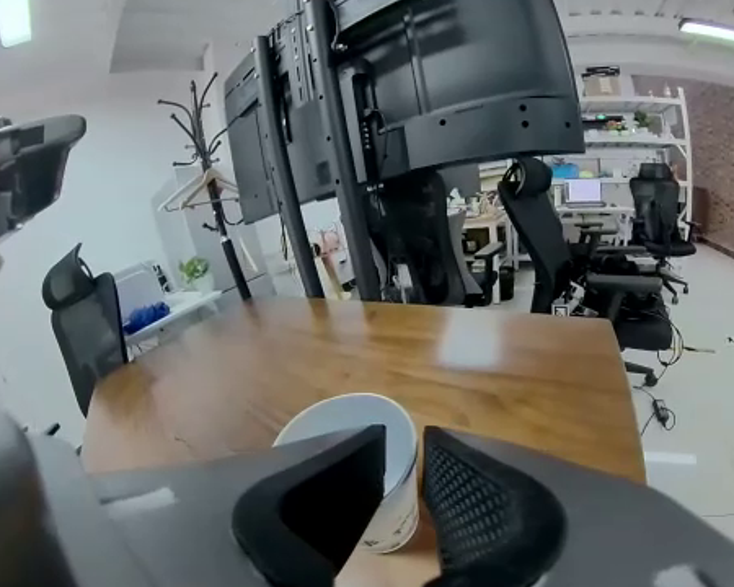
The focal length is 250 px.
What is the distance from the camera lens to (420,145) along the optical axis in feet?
1.43

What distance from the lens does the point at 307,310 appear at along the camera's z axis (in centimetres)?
55.7

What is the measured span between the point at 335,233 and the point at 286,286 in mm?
661

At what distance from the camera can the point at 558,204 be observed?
5.961 feet

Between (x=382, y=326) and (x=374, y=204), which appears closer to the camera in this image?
(x=382, y=326)

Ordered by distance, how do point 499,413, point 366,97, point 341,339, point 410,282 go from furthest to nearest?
point 410,282 > point 366,97 > point 341,339 > point 499,413

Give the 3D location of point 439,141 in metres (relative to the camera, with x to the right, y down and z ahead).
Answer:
(0.126, -0.288, 0.408)

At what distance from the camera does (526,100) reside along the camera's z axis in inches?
11.80

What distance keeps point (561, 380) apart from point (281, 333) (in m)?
0.45

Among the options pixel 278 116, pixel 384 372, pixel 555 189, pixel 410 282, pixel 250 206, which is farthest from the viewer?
pixel 555 189

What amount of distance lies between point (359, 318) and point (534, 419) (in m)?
0.33

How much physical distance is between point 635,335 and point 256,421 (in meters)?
0.98

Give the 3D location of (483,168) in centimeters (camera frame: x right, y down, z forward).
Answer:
(114.1, -130.2, 218.9)

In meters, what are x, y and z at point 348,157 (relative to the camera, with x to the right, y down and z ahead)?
(-0.042, -0.264, 0.453)

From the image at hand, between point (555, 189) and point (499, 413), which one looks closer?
point (499, 413)

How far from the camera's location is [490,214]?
5.864ft

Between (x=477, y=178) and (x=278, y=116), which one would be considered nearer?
(x=278, y=116)

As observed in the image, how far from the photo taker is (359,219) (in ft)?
1.59

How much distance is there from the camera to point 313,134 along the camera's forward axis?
1.880ft

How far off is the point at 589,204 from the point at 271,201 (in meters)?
2.47

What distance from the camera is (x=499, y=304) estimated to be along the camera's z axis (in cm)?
176.9

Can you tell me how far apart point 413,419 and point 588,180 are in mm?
2631

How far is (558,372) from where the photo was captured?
18.7 centimetres
